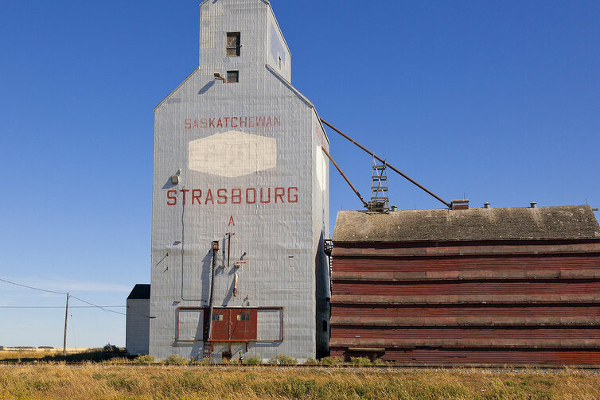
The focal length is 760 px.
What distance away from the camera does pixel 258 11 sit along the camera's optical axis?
4580cm

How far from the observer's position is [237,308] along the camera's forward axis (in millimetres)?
43166

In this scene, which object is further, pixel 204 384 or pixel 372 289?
pixel 372 289

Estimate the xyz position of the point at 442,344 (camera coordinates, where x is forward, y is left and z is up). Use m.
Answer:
(41.74, -7.74, -7.89)

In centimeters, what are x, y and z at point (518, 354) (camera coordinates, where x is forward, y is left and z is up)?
(4114, -1169, -827)

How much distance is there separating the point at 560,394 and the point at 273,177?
2210 cm

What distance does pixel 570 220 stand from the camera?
44.2m

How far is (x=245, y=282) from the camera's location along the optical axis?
43401 mm

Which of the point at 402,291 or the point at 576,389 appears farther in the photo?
the point at 402,291

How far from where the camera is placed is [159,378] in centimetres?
2840

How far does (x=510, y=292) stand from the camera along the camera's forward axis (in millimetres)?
42169

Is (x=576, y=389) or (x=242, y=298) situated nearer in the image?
(x=576, y=389)

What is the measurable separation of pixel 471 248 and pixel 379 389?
1861 cm

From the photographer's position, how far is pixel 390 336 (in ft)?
139

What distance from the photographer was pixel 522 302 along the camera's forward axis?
41.9m

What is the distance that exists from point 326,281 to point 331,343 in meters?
7.41

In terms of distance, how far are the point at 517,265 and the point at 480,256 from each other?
2.07 metres

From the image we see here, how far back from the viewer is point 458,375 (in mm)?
28970

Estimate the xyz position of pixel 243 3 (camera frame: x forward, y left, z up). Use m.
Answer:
(45.92, 3.42, 11.98)

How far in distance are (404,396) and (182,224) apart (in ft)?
71.4

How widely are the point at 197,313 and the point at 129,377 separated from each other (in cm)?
1472
